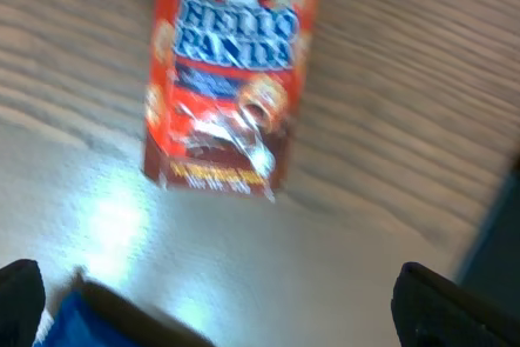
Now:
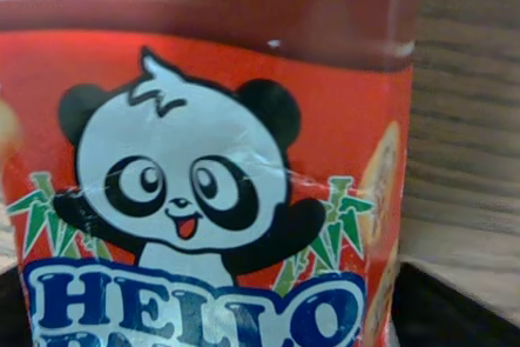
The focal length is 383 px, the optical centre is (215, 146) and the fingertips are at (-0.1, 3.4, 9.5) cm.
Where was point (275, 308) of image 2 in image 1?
[272, 18]
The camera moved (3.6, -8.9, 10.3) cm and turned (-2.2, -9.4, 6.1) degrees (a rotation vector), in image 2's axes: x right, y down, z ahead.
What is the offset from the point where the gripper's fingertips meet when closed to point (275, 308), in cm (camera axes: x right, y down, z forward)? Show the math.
Same point in image 1: (272, 18)
Lens distortion: small
With the camera's turn undone = (272, 18) rotated by (2.2, 9.4, -6.1) degrees = (324, -13)
Disparity in y = -13 - 308 = -321 px
Pixels from centre = -13 - 146 = -159 px
Depth = (focal length * move down - pixels from centre * move ahead) / disparity = (383 * (-8.9) - (-159) * 10.3) / (-321) = (-3408.7 - (-1637.7)) / (-321) = -1771 / (-321) = 5.5 cm
Right of the camera = (x - centre x) * depth / focal length = (275 - 215) * 5.5 / 383 = 0.9 cm
Down from the camera = (y - centre y) * depth / focal length = (308 - 146) * 5.5 / 383 = 2.3 cm
Offset = (right, down, depth) - fingertips = (0.9, 2.3, 5.5) - (-0.1, 3.4, 9.5) = (1.0, -1.1, -4.0) cm
Between the fingers? no
